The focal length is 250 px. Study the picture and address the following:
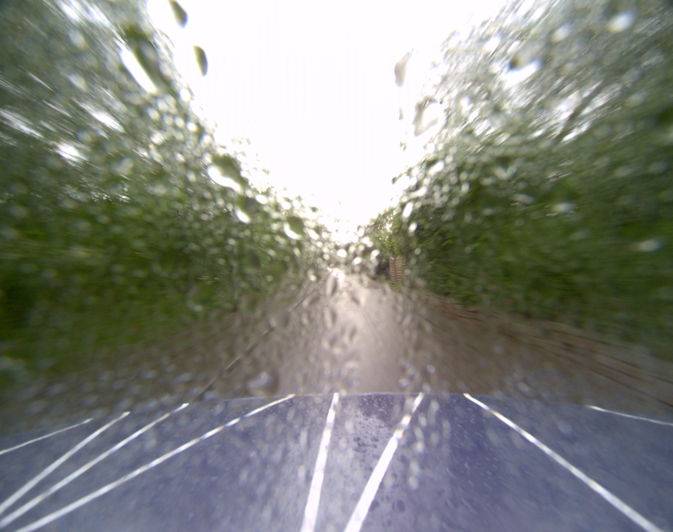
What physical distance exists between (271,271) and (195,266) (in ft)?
23.3

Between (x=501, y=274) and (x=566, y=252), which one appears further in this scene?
(x=501, y=274)

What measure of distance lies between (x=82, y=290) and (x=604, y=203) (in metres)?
7.93

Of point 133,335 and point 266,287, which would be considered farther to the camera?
point 266,287

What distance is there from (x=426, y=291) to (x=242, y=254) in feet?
23.3

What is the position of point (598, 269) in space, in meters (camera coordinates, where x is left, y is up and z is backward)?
(-3.08, -0.04, -2.96)

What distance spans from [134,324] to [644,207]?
791 cm

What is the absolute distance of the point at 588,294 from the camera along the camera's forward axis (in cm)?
308

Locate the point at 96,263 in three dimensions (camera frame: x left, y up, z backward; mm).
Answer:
(6101, 65, -6416)

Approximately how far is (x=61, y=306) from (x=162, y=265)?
9.64 ft

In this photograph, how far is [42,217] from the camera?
11.6ft

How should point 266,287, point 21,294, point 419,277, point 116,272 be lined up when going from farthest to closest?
point 266,287 → point 419,277 → point 116,272 → point 21,294

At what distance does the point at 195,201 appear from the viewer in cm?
672

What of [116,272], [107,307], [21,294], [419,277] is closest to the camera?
[21,294]

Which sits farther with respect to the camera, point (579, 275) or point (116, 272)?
point (116, 272)

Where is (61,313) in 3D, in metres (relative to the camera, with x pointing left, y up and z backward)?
(4.22, -0.73, -3.89)

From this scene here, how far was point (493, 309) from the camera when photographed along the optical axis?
5170mm

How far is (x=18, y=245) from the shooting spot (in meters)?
3.97

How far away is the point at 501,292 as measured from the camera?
4.89m

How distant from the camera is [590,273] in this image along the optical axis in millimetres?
3274

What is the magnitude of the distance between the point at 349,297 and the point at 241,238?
6296 millimetres

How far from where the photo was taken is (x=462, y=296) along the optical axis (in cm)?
613

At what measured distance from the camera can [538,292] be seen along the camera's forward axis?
3.90 m
